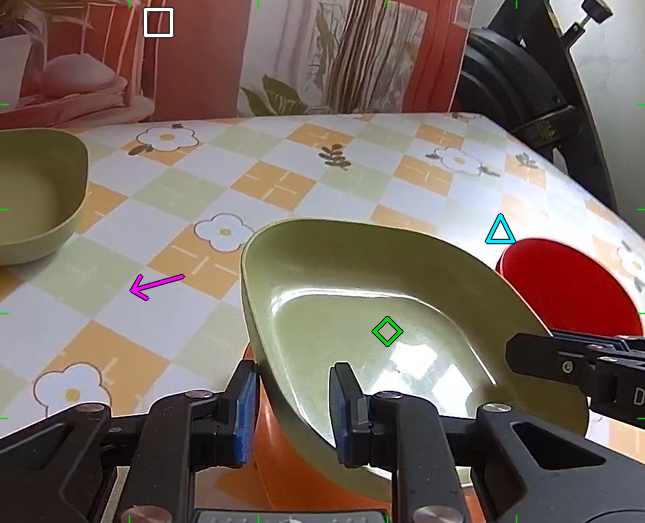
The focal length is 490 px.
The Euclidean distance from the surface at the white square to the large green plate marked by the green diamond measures 47.2 cm.
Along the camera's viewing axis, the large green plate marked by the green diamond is 22.0 cm out.
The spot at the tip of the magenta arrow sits 29.8 cm from the camera.
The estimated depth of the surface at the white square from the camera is 50.4 cm.
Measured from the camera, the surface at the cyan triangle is 45.4 cm away.
